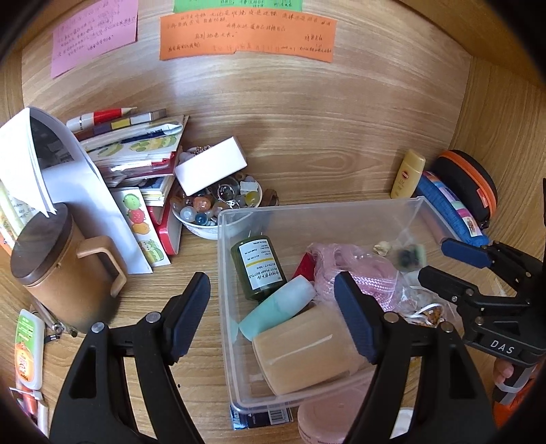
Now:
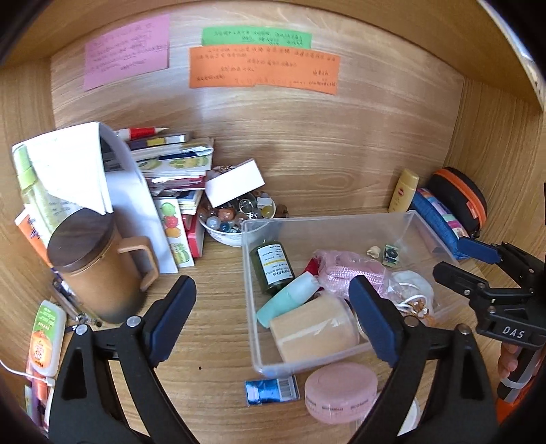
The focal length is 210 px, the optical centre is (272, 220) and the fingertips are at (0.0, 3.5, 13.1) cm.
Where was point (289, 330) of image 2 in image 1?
[277, 351]
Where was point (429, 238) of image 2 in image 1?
[437, 227]
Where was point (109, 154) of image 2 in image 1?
[57, 143]
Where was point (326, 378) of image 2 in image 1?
[323, 406]
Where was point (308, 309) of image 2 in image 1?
[301, 323]
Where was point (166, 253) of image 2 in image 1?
[136, 252]
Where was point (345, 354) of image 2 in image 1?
[346, 383]
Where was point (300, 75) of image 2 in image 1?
[289, 40]
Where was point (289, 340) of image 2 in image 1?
[278, 364]
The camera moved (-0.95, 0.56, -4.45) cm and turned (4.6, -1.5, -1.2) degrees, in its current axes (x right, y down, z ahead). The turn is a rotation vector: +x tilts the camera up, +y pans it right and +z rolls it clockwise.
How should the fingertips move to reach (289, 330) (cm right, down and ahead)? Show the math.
Match in image 1: (277, 351)
Lens distortion: too large to triangulate
Estimated depth ~ 15.2 cm
Right of the camera ~ 1.3 cm
Down from the camera ~ 8.8 cm
Offset = (right, down, depth) - fingertips = (1.3, 8.8, 15.2) - (0.0, 3.5, 13.1) = (1.3, 5.3, 2.1) cm
Is that point where the fingertips would close? no
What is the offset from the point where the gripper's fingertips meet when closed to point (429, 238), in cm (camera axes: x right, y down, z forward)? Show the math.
Match in image 1: (437, 227)
Lens distortion: too large to triangulate
Estimated depth ~ 23.3 cm
Right of the camera ~ 21.9 cm
Down from the camera ~ 2.5 cm
Offset = (right, down, depth) - fingertips = (21.9, 2.5, 23.3) - (0.0, 3.5, 13.1) = (21.9, -1.0, 10.2) cm
Is that point where the fingertips would close? no
